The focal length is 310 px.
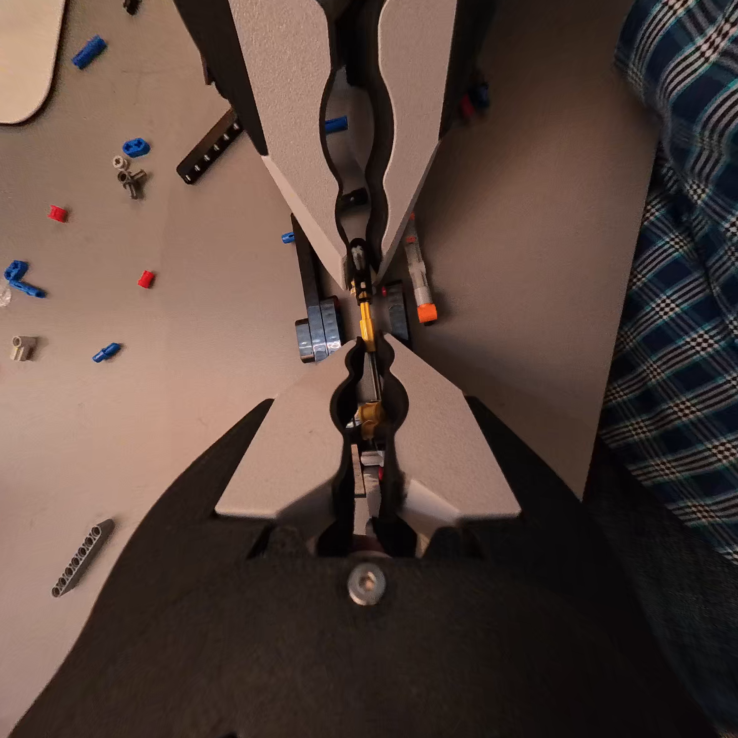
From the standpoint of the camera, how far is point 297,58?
8.9 cm

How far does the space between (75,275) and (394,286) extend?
0.674 ft

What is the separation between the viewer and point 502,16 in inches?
6.01

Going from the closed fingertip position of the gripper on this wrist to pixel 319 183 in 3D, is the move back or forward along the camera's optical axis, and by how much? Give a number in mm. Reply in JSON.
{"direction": "back", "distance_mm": 41}

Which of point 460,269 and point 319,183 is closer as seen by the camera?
point 319,183

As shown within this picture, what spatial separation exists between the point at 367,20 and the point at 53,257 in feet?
0.77

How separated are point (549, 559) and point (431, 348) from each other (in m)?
0.11

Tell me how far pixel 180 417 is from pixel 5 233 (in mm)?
181

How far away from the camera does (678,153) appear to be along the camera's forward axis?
0.11 meters

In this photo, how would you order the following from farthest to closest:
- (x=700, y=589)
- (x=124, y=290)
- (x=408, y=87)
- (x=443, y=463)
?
(x=124, y=290)
(x=700, y=589)
(x=408, y=87)
(x=443, y=463)

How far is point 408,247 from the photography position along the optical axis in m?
0.15

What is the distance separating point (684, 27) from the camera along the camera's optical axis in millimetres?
93

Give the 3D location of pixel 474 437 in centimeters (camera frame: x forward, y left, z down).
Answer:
(8.1, -2.7, 1.8)

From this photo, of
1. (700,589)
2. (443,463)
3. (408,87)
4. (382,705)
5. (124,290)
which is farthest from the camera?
(124,290)

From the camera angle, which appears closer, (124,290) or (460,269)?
(460,269)

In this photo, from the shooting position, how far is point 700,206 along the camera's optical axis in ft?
0.37

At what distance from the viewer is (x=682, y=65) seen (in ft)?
0.31

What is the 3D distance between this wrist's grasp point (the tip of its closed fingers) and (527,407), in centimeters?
8.3

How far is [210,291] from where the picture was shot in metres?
0.18

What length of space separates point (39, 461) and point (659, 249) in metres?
0.37

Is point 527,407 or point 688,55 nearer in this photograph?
point 688,55

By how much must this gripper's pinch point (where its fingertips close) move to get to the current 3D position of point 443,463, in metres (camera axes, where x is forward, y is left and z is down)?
(-0.078, -0.018, 0.038)

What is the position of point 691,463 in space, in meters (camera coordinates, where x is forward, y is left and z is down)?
(0.135, -0.140, 0.041)

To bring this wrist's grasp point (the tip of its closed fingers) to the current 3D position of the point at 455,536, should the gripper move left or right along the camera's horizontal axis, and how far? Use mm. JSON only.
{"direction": "right", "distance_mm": 16}

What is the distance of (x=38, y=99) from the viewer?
201 mm

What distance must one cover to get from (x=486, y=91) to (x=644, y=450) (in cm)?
18.9

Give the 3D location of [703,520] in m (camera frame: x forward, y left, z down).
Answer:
(0.134, -0.146, 0.066)
